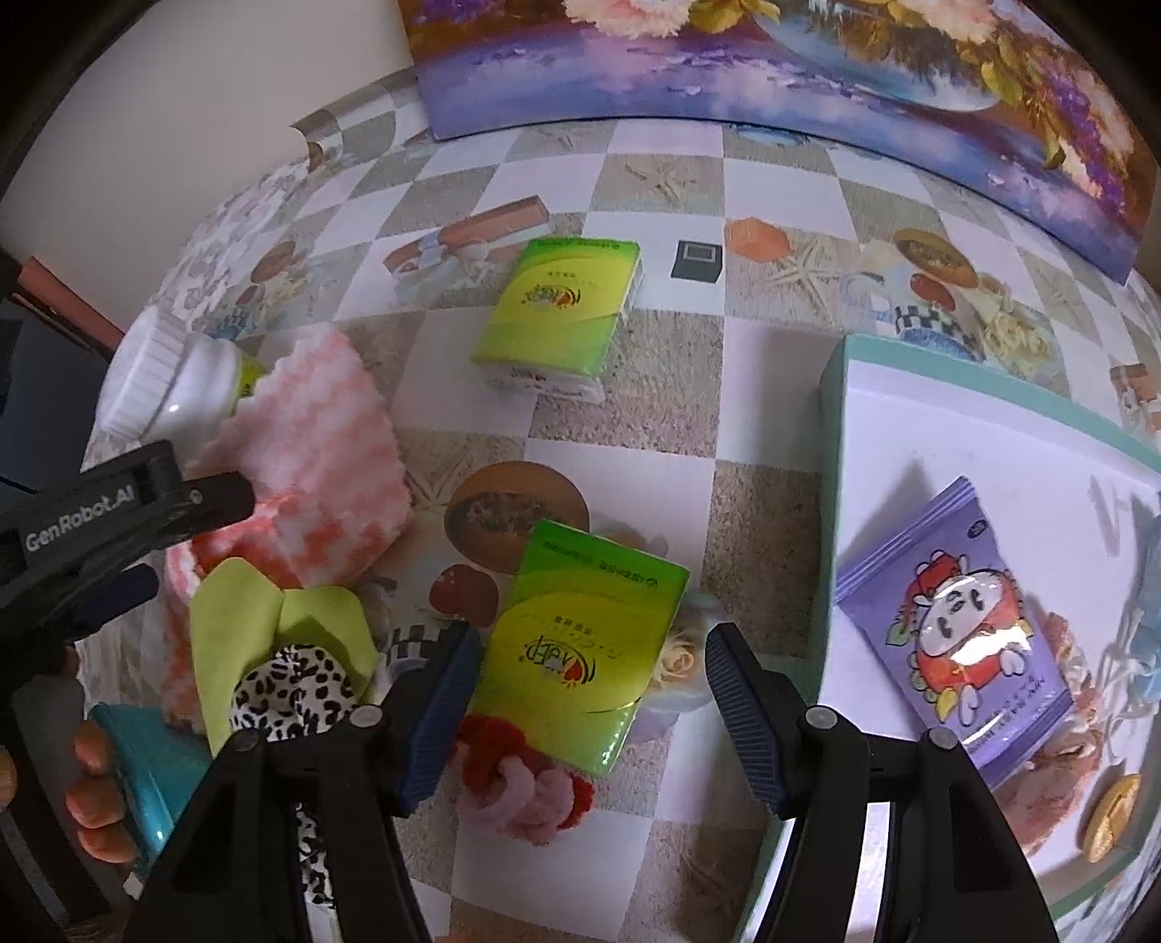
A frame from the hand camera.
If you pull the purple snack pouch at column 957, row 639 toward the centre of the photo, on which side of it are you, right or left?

left

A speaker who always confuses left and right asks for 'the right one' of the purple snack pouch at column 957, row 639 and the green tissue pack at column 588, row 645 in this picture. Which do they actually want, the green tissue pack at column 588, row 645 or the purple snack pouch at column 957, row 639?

the green tissue pack

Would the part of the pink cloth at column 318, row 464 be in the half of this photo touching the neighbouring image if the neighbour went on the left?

yes

